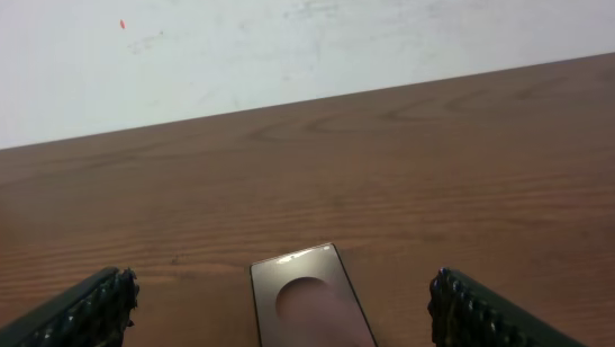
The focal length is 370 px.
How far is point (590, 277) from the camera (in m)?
0.264
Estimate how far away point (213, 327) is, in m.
0.275
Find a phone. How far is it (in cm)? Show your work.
Location: (314, 328)
Edge pixels: (257, 317), (358, 301)
Apparent size = √((358 − 257)² + (317 − 301)²) = 102 px
Actual size ≈ 7.4 cm
Distance from the camera = focal length × actual size ÷ apparent size = 370 × 7.4 ÷ 102 = 26.8 cm
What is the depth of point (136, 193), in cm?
44.7
